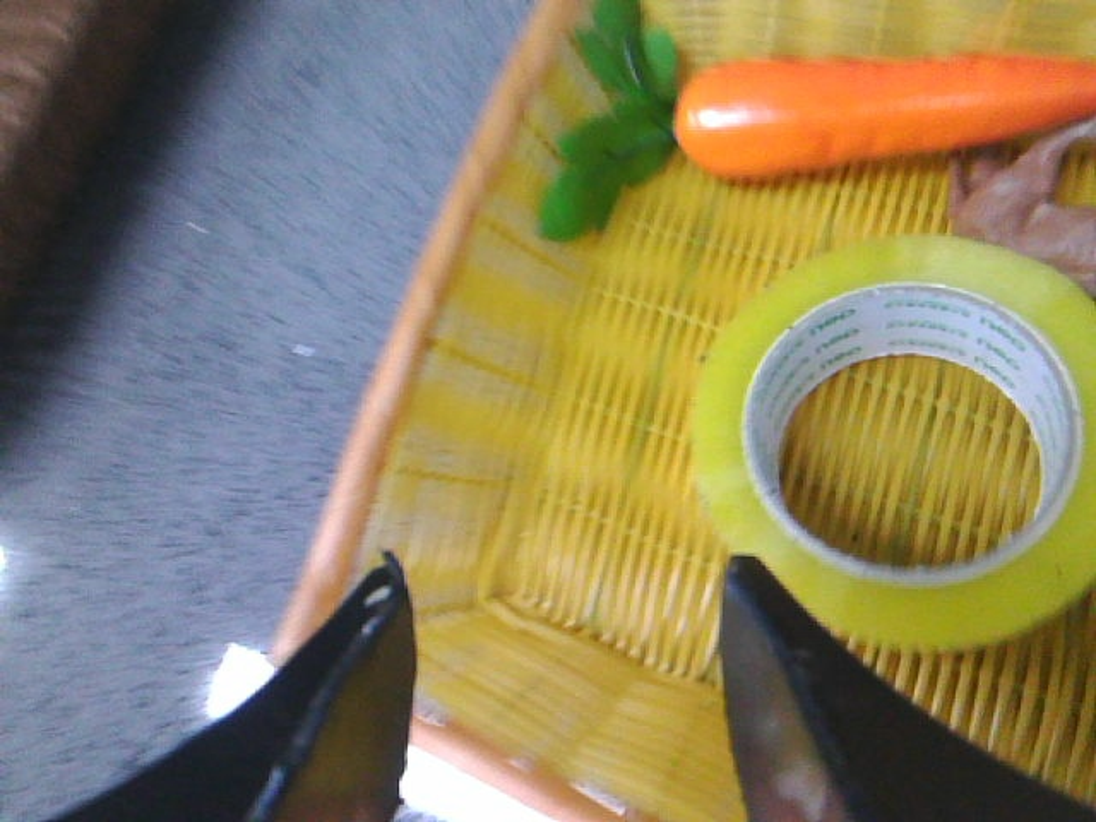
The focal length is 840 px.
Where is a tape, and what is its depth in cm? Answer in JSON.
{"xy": [987, 309], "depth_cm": 22.7}
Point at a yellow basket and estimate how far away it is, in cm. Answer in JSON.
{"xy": [516, 463], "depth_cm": 29.1}
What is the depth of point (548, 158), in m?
0.301
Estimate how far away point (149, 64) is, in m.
0.432
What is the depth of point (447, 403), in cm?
27.2
